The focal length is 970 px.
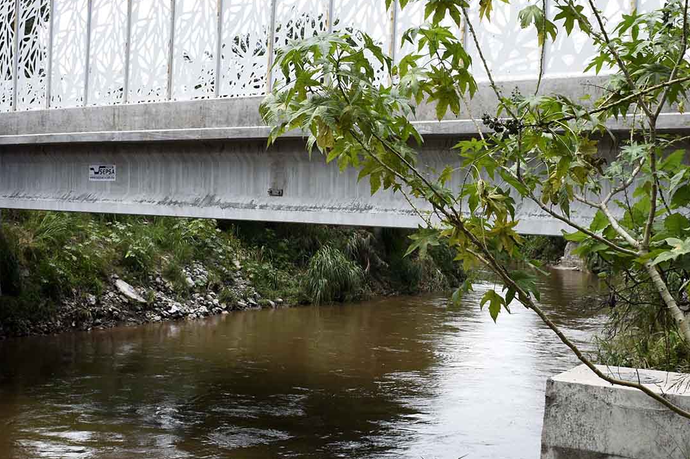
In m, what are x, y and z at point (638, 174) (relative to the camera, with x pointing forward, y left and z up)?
(3.53, -1.07, 0.20)

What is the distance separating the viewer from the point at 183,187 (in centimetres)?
1019

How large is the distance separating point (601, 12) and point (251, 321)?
540 inches

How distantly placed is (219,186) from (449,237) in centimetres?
692

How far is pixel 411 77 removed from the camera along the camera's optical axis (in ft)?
11.0

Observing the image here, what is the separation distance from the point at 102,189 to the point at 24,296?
7019mm

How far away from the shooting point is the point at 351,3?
839cm

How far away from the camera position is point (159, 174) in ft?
34.1

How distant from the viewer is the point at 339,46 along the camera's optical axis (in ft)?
10.1

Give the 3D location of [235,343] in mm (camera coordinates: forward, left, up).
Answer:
(16604, 1877, -1964)

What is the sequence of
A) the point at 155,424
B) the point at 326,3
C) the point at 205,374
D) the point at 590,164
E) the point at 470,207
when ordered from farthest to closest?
the point at 205,374 → the point at 155,424 → the point at 326,3 → the point at 590,164 → the point at 470,207

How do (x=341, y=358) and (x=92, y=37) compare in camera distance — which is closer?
(x=92, y=37)

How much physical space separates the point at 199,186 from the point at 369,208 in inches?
92.1

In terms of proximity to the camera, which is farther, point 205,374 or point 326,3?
point 205,374

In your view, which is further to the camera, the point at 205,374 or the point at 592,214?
the point at 205,374

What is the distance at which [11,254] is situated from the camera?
57.1 feet

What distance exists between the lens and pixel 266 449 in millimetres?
9657

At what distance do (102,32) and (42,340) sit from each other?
7.37m

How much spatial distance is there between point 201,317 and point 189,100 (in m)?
10.8

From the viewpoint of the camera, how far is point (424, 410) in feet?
36.7

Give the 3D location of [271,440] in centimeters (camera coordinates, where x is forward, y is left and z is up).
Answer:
(1000, 76, -219)

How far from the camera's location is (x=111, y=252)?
19.3 m

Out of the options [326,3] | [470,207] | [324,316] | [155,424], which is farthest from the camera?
[324,316]
